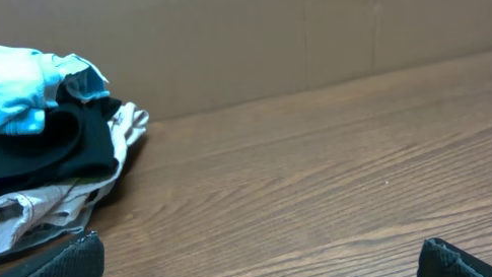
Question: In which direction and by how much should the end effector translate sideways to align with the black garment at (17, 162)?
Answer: Left: 21.7 cm.

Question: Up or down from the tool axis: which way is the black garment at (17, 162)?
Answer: Down.

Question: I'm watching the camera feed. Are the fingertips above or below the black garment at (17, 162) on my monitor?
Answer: Below.

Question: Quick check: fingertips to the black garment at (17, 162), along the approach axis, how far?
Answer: 17.6 cm.

